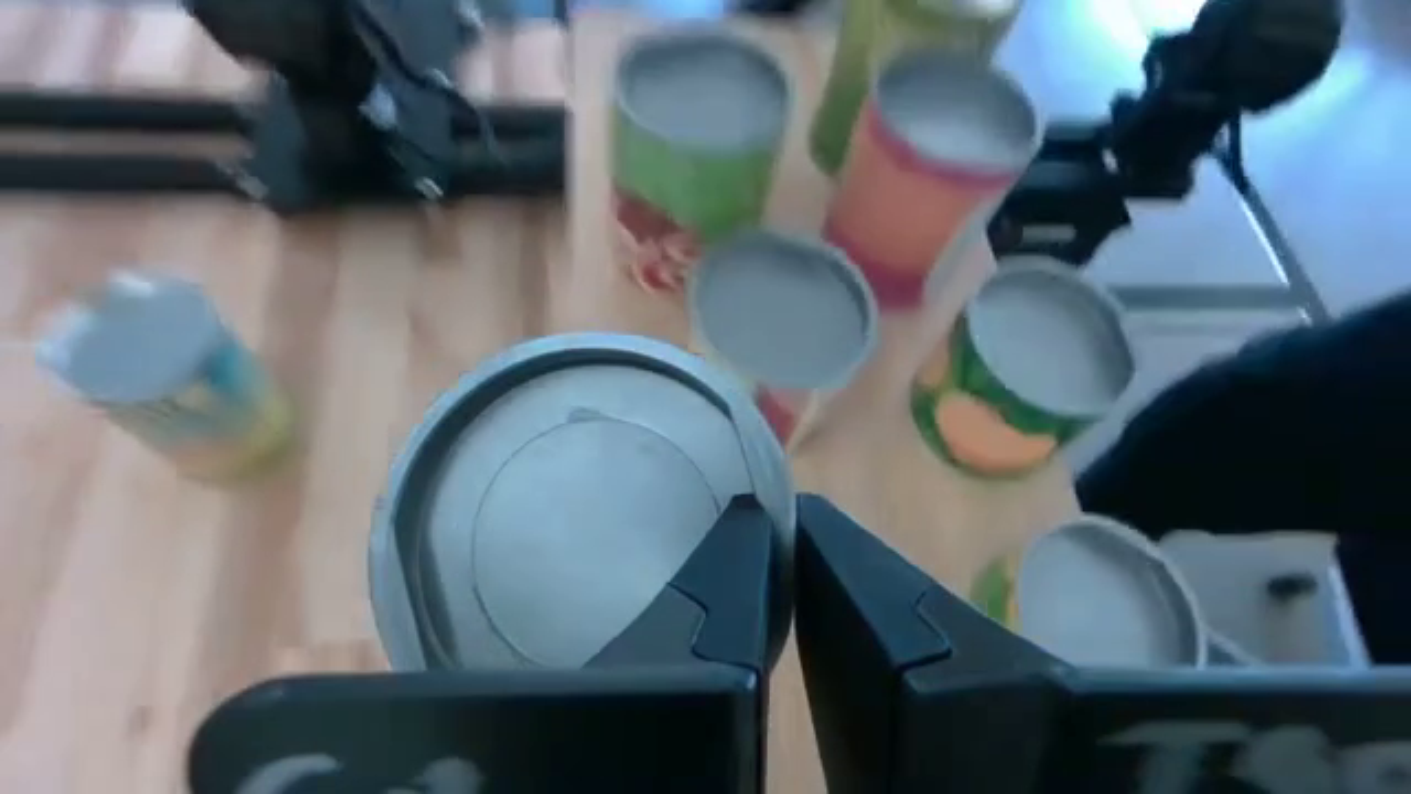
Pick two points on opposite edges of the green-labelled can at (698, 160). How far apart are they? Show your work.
True size ≈ 5.5 cm
Endpoints: (614, 157), (775, 164)
Size in the image = √((775 − 614)² + (164 − 157)²) = 161 px
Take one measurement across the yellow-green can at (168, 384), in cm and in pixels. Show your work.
True size ≈ 6.5 cm
Endpoints: (130, 430), (222, 323)
Size in the image = √((222 − 130)² + (430 − 323)²) = 141 px
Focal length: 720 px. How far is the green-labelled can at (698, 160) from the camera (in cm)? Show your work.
Depth = focal length × true size / size in the image = 720 × 5.5 / 161 = 24.6 cm
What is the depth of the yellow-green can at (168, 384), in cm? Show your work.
Depth = focal length × true size / size in the image = 720 × 6.5 / 141 = 33.2 cm
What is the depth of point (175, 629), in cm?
34.7
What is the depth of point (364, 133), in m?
0.454
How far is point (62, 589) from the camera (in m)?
0.349
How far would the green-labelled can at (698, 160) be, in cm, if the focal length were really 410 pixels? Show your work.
Depth = focal length × true size / size in the image = 410 × 5.5 / 161 = 14.0 cm
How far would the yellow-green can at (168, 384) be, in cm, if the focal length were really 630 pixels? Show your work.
Depth = focal length × true size / size in the image = 630 × 6.5 / 141 = 29.0 cm
